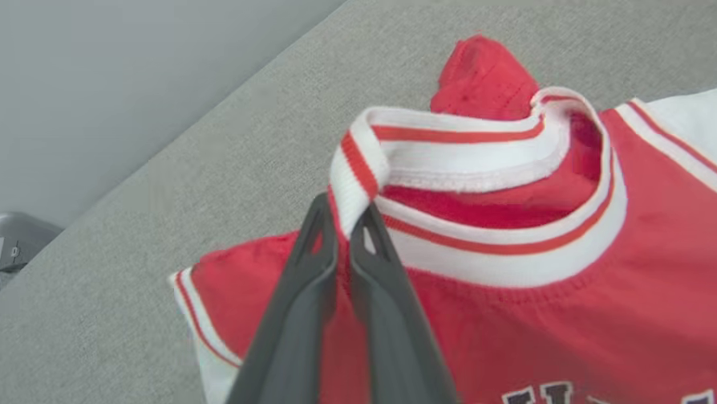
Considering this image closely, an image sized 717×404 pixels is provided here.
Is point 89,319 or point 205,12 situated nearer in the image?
point 89,319

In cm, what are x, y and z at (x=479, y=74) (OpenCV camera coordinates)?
(7.2, -7.7, 23.7)

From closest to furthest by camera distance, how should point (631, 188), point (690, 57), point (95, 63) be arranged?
point (631, 188) < point (690, 57) < point (95, 63)

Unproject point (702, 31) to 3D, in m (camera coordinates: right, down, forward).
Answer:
(0.222, -0.110, 0.255)

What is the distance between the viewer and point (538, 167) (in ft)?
0.523

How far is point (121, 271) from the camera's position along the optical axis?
10.88 inches

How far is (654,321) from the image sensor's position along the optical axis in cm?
14.3

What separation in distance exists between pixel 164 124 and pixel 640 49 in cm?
55.6

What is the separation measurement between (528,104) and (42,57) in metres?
0.479

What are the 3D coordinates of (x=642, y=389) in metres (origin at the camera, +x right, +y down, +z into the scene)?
(0.104, 0.069, 0.151)

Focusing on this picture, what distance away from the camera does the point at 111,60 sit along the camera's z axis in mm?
434

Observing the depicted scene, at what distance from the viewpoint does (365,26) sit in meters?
0.323

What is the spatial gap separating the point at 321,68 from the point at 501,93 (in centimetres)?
14.8

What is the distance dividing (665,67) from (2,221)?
0.730 metres

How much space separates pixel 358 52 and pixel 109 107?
1.197 ft

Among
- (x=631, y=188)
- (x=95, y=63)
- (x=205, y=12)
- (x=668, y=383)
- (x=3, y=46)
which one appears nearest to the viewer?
(x=668, y=383)

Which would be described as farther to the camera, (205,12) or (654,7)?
(205,12)

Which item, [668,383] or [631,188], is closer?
[668,383]

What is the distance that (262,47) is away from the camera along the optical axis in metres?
0.560

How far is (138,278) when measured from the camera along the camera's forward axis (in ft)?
0.885

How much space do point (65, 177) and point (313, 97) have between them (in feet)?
1.418

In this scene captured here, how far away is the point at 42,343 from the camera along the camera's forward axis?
27.1 cm

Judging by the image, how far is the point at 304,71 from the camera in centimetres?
31.9
